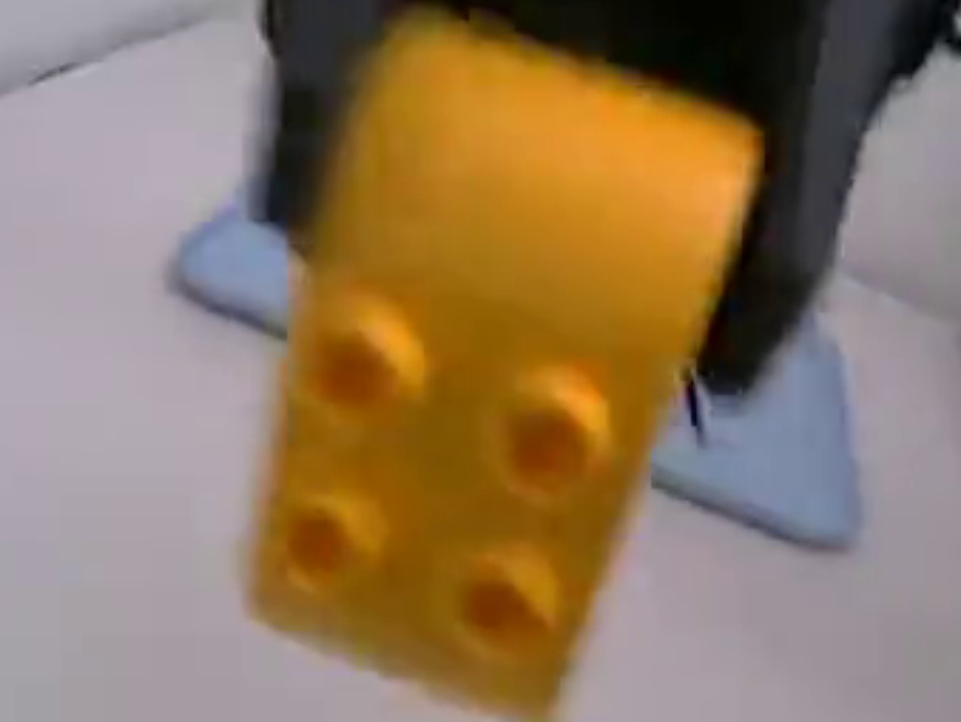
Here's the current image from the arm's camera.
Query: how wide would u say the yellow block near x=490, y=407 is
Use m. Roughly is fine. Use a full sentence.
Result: The true width of the yellow block near x=490, y=407 is 0.03 m.
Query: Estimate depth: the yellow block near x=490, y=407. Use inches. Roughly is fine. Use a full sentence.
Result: In camera coordinates, the yellow block near x=490, y=407 has a depth of 3 in.
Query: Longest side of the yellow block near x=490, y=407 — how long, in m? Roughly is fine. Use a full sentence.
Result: The estimate for the length of the yellow block near x=490, y=407 is 0.05 m.
